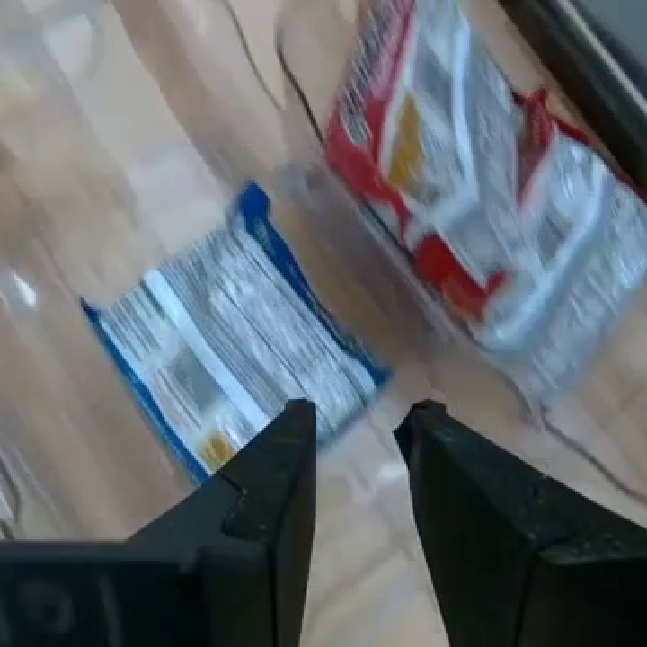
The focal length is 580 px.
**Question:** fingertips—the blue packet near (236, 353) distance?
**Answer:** 16.5 centimeters

